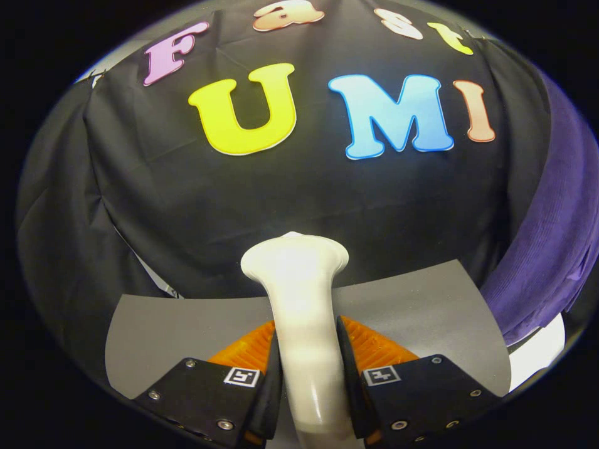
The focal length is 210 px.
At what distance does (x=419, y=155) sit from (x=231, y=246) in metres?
0.702

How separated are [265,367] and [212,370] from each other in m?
0.027

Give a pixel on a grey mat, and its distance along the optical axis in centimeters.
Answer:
(424,300), 17.8 centimeters

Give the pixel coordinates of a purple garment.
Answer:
(557, 230)

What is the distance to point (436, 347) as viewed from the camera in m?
0.130

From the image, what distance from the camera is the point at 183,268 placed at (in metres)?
0.685

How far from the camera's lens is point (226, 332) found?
0.626 feet

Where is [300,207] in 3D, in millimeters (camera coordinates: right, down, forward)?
(2, -61, 630)

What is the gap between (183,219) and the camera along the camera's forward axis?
1.987 ft

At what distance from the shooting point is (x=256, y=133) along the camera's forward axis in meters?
0.511

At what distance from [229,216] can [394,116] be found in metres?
0.611

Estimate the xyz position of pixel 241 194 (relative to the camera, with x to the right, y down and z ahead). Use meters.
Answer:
(-0.176, -0.103, 0.596)

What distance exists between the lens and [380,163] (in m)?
0.556

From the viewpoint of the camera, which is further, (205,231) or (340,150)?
(205,231)

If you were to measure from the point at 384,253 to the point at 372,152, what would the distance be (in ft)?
1.395

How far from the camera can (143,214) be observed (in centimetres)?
56.9

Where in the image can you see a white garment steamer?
(299, 300)

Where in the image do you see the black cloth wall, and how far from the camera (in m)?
(155, 206), 0.567 m

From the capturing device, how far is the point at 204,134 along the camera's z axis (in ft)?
1.606

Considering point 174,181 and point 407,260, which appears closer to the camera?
point 174,181
